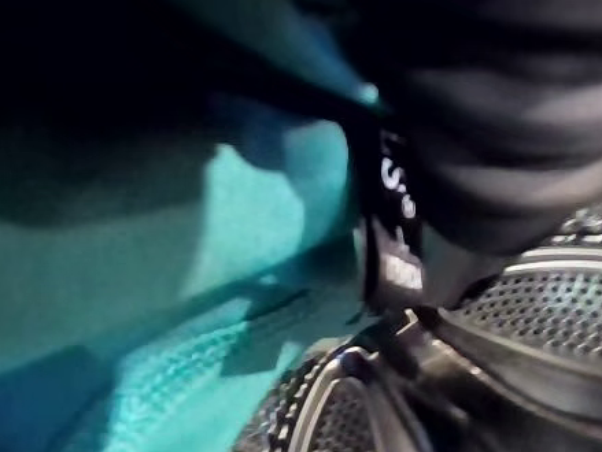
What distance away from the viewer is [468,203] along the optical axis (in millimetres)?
103

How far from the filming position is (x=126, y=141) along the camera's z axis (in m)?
0.081

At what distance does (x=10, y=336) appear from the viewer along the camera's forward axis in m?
0.073

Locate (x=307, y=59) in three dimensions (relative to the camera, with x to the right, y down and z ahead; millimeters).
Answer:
(1, -31, 83)

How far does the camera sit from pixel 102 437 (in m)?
0.081

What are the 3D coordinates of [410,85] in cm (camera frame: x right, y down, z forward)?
(2.1, -2.7, 8.5)

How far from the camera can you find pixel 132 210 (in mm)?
82

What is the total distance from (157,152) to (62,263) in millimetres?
26

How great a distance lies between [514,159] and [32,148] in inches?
3.68

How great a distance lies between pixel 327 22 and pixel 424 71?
2.0cm

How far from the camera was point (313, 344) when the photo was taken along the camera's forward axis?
120mm

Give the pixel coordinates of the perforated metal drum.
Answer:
(576, 318)

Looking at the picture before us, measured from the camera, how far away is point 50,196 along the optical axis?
77mm

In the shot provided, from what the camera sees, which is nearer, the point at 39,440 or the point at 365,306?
the point at 39,440

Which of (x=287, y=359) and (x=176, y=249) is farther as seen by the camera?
(x=287, y=359)

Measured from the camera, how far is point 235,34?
79 millimetres

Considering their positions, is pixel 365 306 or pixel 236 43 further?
pixel 365 306

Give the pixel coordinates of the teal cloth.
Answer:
[137,249]

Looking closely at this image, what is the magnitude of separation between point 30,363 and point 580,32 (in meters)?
0.107
